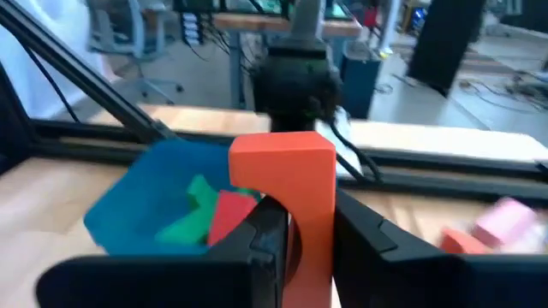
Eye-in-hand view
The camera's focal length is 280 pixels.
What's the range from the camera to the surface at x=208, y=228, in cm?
The depth is 23.9 cm.

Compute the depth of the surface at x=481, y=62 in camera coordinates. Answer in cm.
357.2 cm, roughly.

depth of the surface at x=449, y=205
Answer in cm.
The depth is 31.7 cm.

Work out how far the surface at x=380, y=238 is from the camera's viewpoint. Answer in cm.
The depth is 6.3 cm.

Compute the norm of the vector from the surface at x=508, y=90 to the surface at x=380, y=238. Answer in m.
About 4.010 m apart.

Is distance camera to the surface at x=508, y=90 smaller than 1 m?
no

